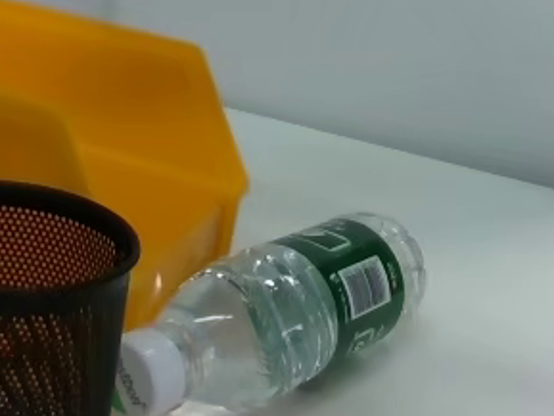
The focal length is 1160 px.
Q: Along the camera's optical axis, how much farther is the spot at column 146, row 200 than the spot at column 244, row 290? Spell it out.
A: Nine centimetres.
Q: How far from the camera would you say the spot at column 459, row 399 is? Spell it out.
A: Fifty-one centimetres.
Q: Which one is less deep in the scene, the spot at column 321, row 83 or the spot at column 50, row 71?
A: The spot at column 50, row 71.
